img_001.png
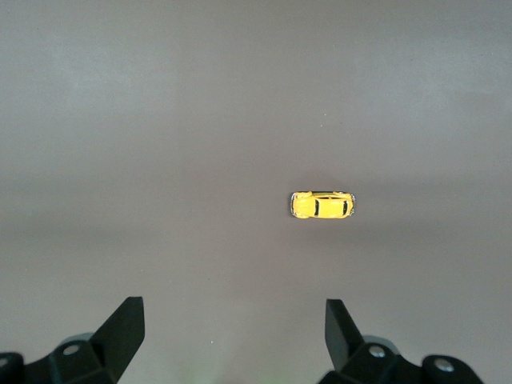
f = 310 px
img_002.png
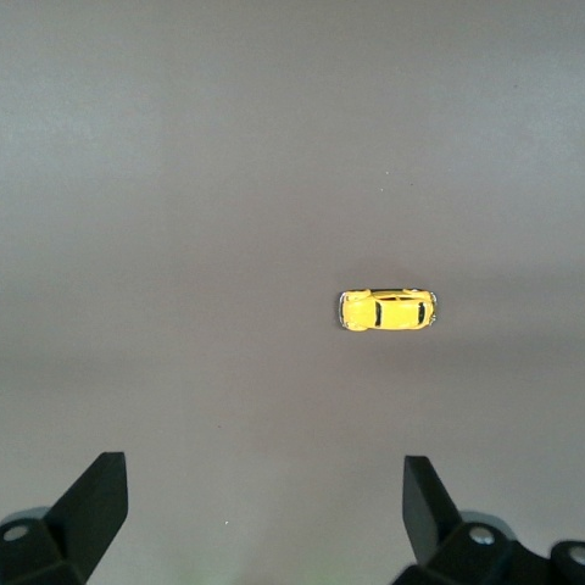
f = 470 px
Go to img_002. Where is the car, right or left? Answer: right
